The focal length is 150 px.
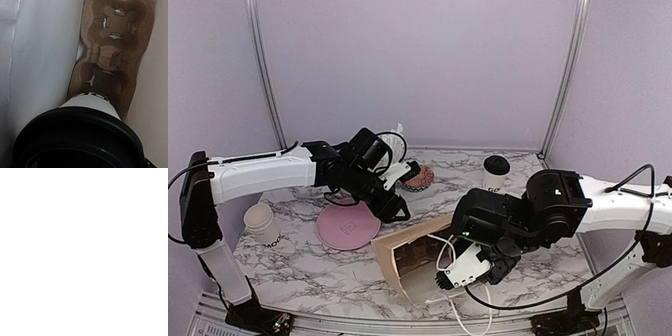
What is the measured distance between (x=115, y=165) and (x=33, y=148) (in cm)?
4.1

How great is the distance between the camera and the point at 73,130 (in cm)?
7.4

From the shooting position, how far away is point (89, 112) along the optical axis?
0.079 meters

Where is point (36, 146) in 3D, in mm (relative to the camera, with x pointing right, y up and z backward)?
(-23, -31, -69)

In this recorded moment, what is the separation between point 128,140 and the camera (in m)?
0.078

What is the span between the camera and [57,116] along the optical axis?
0.079 m

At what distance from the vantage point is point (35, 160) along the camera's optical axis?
0.073m

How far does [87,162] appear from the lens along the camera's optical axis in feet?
0.233

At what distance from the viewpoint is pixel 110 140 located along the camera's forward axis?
0.074 meters

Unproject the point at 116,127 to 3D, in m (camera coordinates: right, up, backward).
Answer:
(0.017, -0.023, -0.077)

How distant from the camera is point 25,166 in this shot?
0.235 ft

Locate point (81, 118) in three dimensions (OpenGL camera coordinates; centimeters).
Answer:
(-0.1, -1.7, -7.8)

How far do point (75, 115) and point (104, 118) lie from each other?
1.5cm

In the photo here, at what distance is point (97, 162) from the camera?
7.1 centimetres
